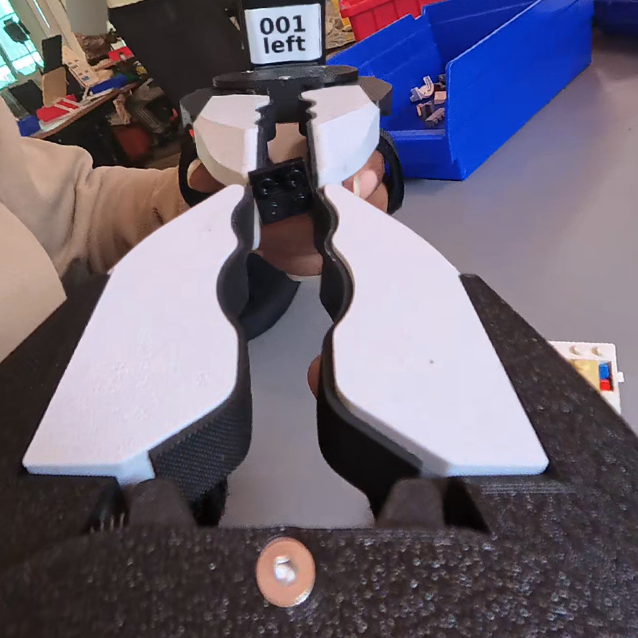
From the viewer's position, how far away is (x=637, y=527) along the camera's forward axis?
0.065 m

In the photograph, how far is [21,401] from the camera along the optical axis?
72 millimetres

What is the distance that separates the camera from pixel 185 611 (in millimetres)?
52

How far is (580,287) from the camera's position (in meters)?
0.281

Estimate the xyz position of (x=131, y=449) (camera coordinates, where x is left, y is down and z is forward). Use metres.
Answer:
(0.025, 0.016, 0.068)

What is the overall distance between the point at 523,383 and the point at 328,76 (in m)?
0.180

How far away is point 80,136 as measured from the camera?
11.741 ft

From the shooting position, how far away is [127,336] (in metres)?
0.082

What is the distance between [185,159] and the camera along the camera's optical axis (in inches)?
10.56

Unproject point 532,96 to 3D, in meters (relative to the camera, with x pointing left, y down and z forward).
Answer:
(-0.199, -0.212, 0.448)

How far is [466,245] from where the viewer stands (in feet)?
1.126

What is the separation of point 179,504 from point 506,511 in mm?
38

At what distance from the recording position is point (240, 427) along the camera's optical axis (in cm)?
8.0

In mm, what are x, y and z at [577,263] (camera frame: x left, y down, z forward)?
(-147, -36, 296)
